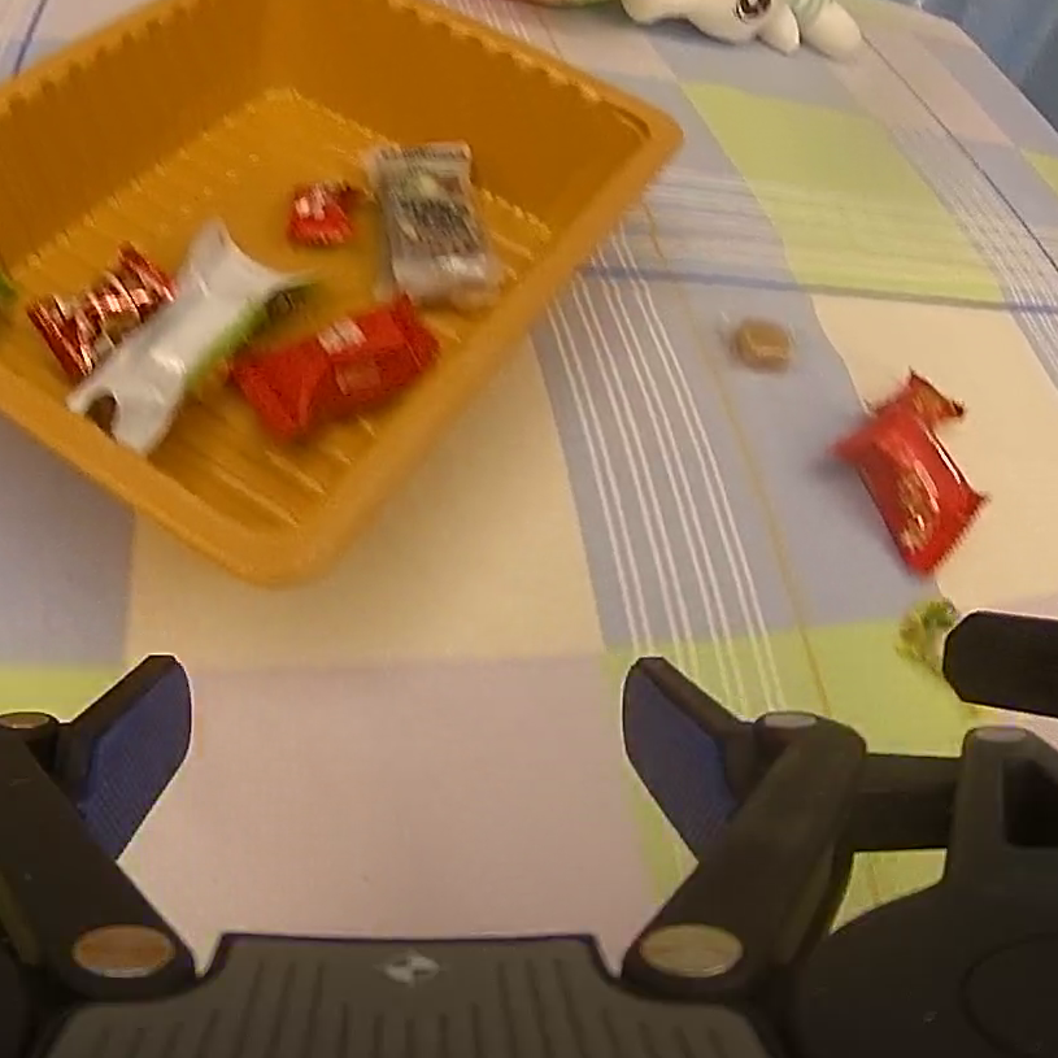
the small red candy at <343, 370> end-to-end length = 2.5 in
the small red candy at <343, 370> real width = 1.1 in
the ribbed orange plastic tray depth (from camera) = 16.8 in
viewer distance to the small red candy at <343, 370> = 12.3 in
